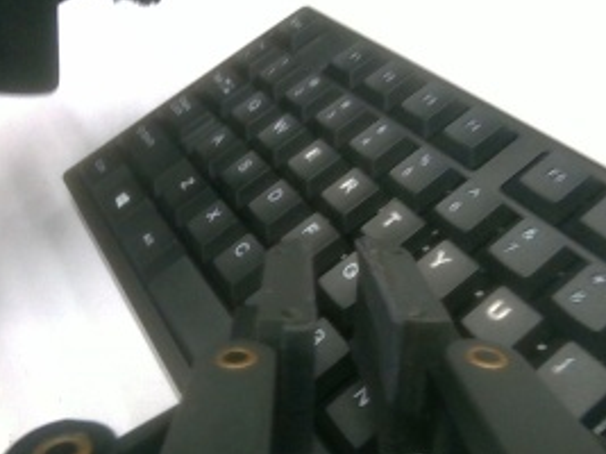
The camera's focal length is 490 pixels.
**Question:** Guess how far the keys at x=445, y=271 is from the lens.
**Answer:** 12.4cm

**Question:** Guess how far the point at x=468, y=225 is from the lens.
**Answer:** 12.9cm

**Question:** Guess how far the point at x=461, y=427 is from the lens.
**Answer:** 6.2cm

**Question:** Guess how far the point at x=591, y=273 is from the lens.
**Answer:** 11.5cm

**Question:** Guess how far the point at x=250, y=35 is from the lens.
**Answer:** 24.4cm

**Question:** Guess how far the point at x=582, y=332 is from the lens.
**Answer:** 11.0cm

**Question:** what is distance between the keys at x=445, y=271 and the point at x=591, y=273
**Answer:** 3.2cm

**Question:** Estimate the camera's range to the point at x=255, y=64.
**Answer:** 19.6cm

